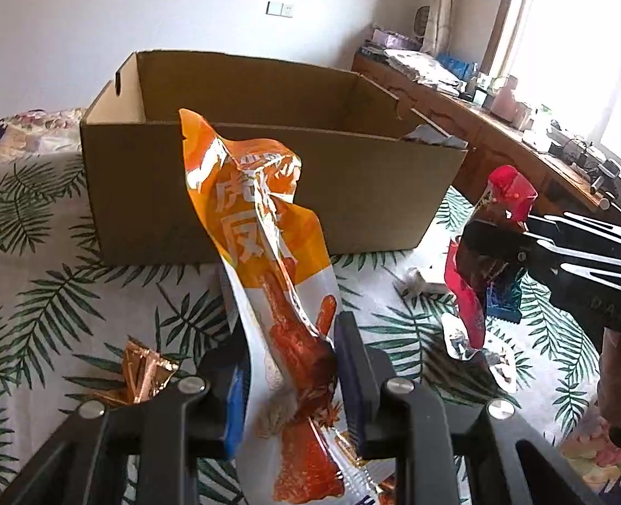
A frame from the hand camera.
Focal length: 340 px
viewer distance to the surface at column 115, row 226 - 20.7 centimeters
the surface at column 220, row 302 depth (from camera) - 23.9 centimeters
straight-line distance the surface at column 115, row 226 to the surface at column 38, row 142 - 89.3 centimeters
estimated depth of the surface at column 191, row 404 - 7.1 centimeters
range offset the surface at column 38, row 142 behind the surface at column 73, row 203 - 44.5 centimeters
